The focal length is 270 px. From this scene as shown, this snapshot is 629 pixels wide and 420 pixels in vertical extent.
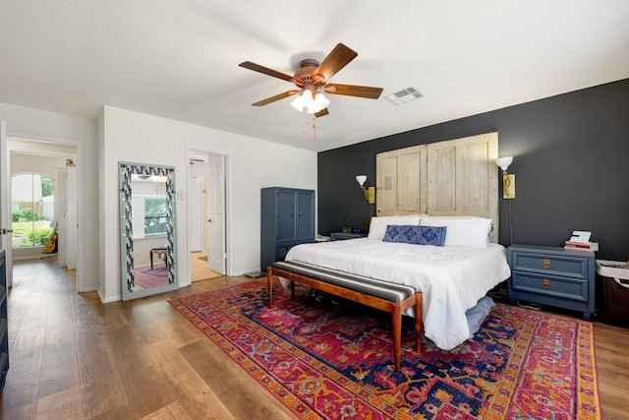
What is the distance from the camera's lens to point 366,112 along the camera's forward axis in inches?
146

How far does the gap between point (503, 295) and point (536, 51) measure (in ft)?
9.14

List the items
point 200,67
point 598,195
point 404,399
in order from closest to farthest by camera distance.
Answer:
point 404,399 < point 200,67 < point 598,195

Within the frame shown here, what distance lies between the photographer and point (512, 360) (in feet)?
6.64

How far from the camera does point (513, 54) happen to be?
2.32 m

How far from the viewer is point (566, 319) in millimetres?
2764

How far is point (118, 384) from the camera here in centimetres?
181

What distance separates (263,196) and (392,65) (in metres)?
3.25

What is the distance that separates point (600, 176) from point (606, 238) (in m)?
0.69

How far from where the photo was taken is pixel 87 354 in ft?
7.12

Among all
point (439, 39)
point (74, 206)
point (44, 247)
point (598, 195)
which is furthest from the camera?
point (44, 247)

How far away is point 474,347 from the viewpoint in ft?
7.28

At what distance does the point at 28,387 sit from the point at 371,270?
2637 mm

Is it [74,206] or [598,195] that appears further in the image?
[74,206]

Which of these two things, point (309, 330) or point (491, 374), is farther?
point (309, 330)

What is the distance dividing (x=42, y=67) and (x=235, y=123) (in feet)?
6.98

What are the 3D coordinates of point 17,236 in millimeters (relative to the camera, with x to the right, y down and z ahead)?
(-6965, 622, 6258)

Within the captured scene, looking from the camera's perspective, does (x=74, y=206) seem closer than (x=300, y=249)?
No

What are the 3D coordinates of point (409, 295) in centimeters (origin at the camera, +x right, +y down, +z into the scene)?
(74, 66, 208)

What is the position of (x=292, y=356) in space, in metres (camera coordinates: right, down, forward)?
(-0.18, 1.17, 2.13)

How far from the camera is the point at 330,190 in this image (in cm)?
591

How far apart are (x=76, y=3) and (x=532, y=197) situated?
15.7 feet

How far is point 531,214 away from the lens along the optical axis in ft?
11.2
